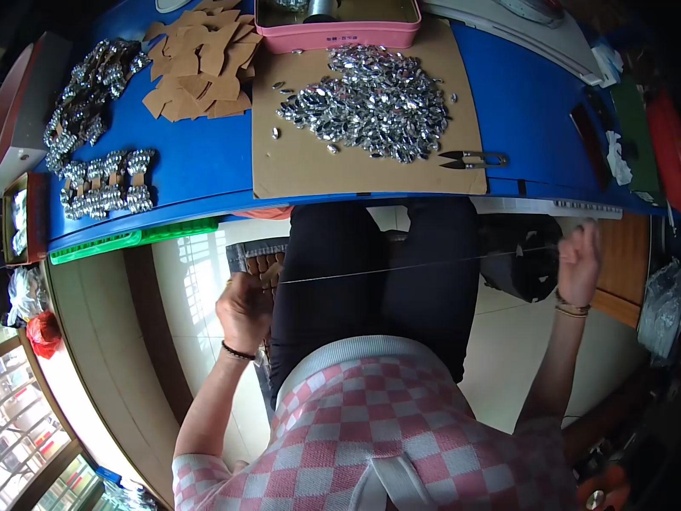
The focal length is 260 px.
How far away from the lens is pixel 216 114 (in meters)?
0.264

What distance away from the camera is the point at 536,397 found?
25.1cm

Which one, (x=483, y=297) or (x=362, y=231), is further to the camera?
(x=483, y=297)

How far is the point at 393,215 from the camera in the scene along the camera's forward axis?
2.923 ft

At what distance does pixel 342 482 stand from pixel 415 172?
1.048 feet

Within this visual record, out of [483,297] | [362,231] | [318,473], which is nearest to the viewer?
[318,473]

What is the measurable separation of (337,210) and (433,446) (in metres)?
0.361

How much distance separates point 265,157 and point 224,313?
0.201 meters

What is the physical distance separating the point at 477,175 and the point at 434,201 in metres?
0.164

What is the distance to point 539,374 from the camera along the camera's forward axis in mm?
270

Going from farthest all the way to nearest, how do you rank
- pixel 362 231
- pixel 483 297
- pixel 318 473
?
pixel 483 297
pixel 362 231
pixel 318 473

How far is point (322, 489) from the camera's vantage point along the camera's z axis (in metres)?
0.139

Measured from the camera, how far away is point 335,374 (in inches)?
12.14

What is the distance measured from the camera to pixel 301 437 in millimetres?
185

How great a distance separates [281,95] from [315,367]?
36.5cm

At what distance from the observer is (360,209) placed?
47.0cm

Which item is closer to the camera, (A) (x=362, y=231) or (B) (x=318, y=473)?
(B) (x=318, y=473)

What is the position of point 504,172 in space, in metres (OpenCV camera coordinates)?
(0.225, -0.113, 0.291)

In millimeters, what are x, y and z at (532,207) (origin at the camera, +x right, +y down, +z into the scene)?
(448, -115, 479)

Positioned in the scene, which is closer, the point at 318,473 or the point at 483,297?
the point at 318,473

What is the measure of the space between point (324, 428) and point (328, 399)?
50mm

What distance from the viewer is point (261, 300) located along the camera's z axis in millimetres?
348

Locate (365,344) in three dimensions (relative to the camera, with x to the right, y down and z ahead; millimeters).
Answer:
(36, 124, 348)
